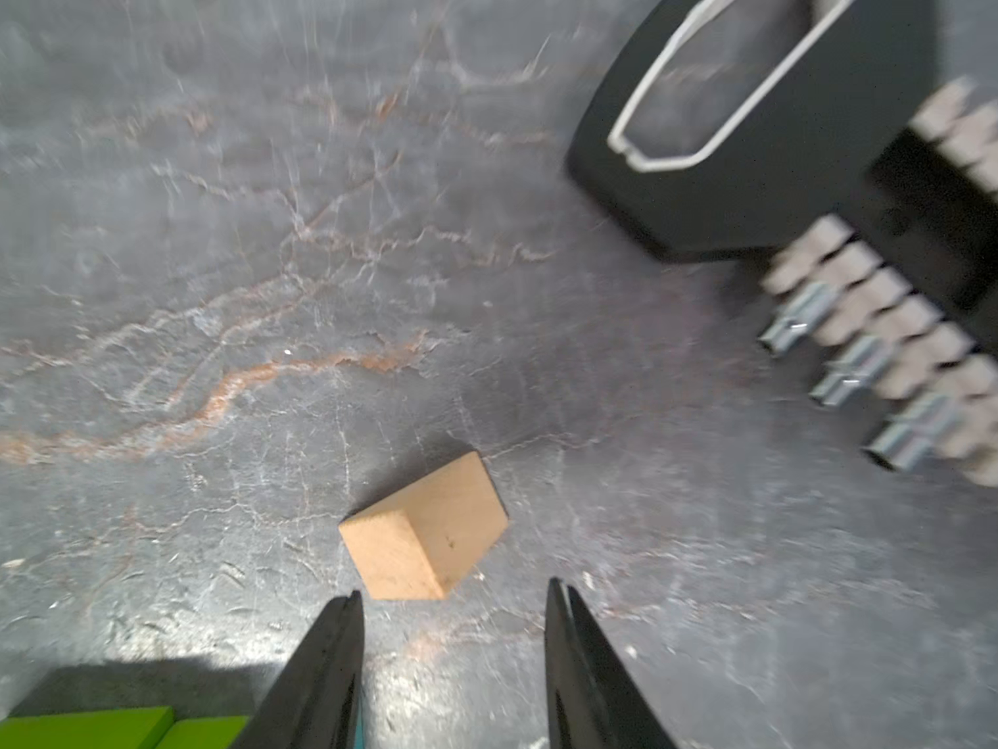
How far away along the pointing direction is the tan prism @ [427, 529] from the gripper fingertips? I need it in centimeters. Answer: Approx. 4.1 centimeters.
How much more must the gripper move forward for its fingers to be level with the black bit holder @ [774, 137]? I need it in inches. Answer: Around 4.2 inches to go.
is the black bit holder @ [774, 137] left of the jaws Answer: No
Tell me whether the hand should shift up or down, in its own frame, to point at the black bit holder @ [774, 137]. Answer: Move the gripper up.
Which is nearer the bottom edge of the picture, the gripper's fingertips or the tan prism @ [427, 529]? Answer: The gripper's fingertips are closer to the bottom edge than the tan prism @ [427, 529].
